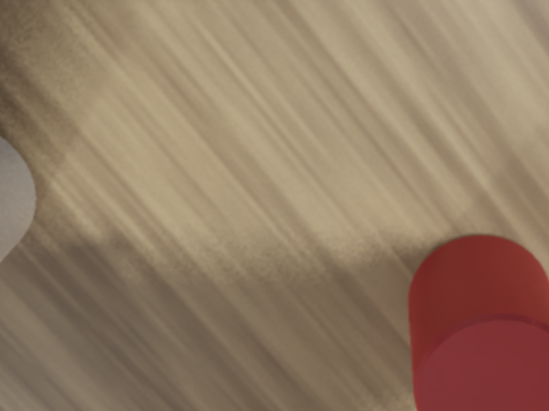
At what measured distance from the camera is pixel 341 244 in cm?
18.8

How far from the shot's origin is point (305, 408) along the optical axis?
202 millimetres

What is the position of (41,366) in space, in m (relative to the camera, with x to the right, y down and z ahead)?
(-0.047, 0.033, 0.204)

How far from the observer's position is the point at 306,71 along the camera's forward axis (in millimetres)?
176

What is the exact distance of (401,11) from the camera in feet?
0.558

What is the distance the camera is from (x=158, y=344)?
0.200 metres

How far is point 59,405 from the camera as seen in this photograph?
207mm

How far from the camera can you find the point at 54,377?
0.672 feet

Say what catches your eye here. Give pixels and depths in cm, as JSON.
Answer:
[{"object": "cylinder", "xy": [491, 350], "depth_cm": 15.5}]

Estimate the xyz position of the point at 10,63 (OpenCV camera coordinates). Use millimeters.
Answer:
(-48, -26, 181)

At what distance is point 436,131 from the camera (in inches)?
6.98
